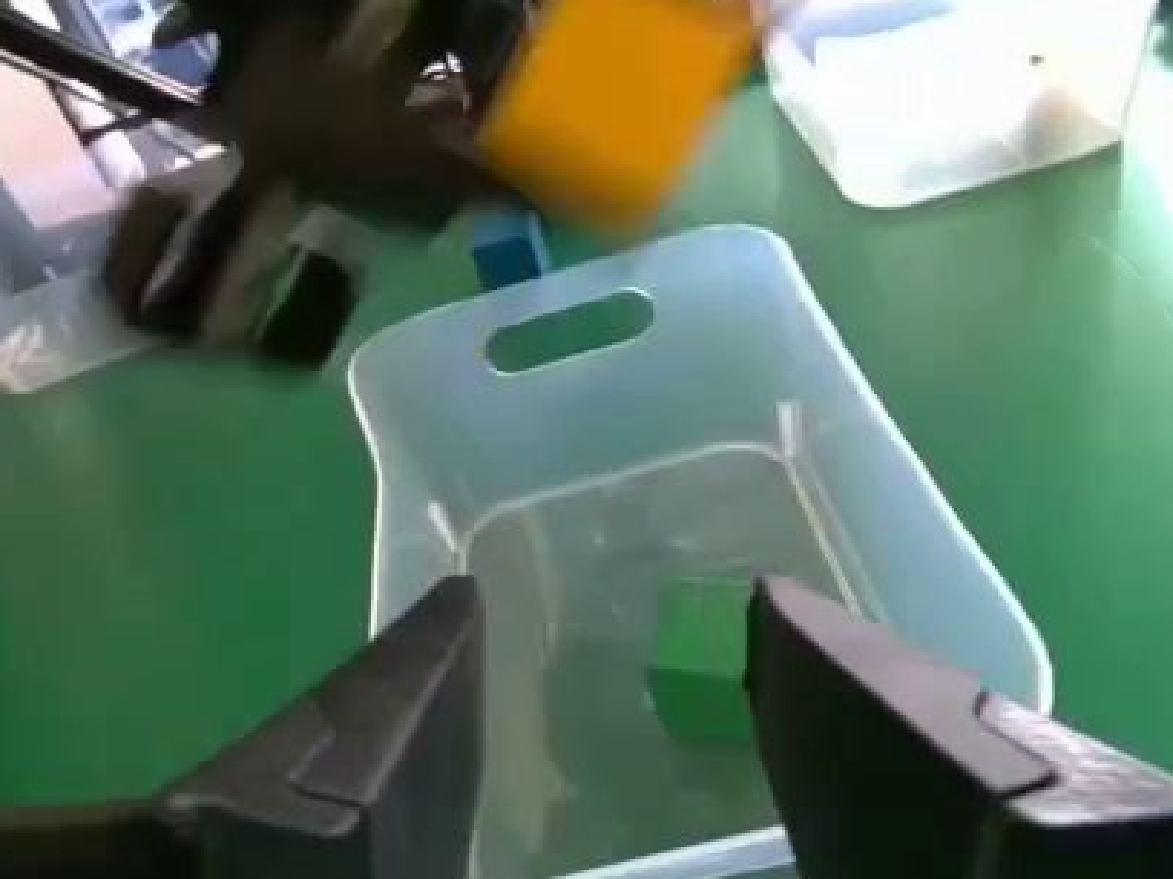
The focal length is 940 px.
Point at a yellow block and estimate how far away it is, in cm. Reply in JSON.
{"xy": [625, 67], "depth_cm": 13.7}
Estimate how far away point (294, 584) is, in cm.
34.8
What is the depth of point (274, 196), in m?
0.17
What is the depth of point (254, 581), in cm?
35.6
